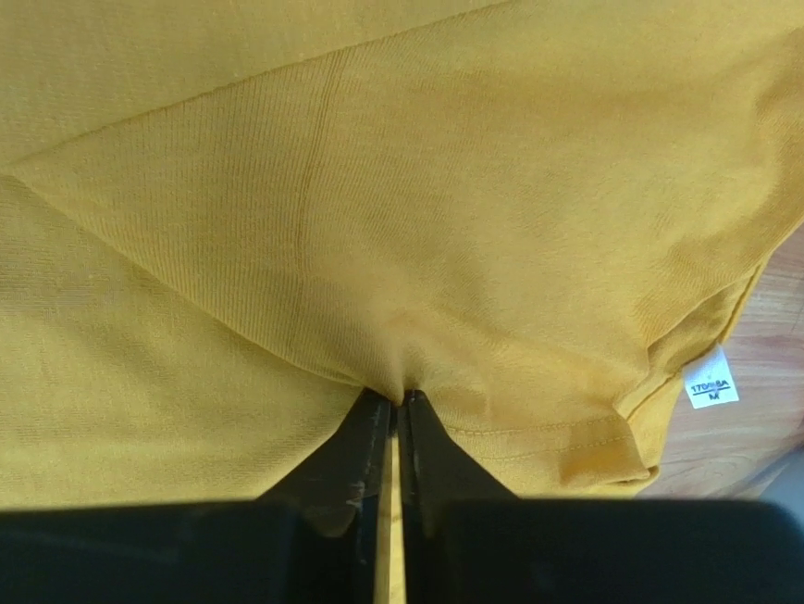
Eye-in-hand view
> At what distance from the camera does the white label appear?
Approximately 7.6 in
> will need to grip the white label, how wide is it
Approximately 0.6 in
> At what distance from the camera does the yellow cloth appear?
Approximately 4.1 in
